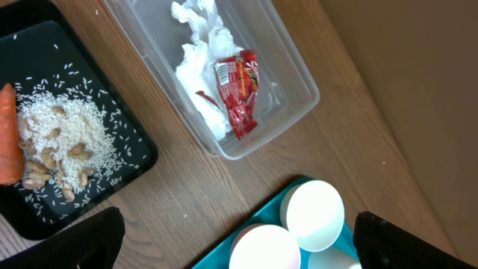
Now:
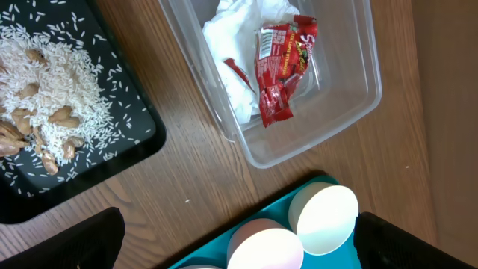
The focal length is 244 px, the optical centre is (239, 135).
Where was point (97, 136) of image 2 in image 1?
[104, 165]
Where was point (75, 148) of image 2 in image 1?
[88, 177]
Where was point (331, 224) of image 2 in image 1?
[321, 219]
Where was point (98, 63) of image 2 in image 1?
[103, 109]
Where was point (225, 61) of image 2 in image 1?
[196, 93]
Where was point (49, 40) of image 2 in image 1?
[68, 98]
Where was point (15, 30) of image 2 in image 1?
[44, 95]
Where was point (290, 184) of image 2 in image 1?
[275, 190]
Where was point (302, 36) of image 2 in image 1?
[247, 63]
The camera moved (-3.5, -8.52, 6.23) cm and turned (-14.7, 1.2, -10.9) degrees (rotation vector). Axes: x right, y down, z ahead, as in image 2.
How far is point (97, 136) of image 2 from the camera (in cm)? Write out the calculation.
Same point in image 1: (104, 165)
Lens distortion: small
Corrected for the turn = (104, 165) rotated by (14.7, -1.2, 10.9) degrees = (98, 75)
Parallax in y = 75 − 136 = -61 px
Pixels from centre = 75 − 135 = -60 px
Depth = (focal length × move down − pixels from centre × move ahead) ÷ parallax = (244 × (-8.52) − (-60) × 6.23) ÷ (-61) = (-2078.88 − (-373.8)) ÷ (-61) = -1705.08 ÷ (-61) = 28.0 cm
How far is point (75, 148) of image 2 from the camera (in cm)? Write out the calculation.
Same point in image 1: (88, 177)
Lens distortion: small
Corrected for the turn = (88, 177) rotated by (14.7, -1.2, 10.9) degrees = (81, 84)
Parallax in y = 84 − 148 = -64 px
Pixels from centre = 84 − 135 = -51 px
Depth = (focal length × move down − pixels from centre × move ahead) ÷ parallax = (244 × (-8.52) − (-51) × 6.23) ÷ (-64) = (-2078.88 − (-317.73)) ÷ (-64) = -1761.15 ÷ (-64) = 27.5 cm
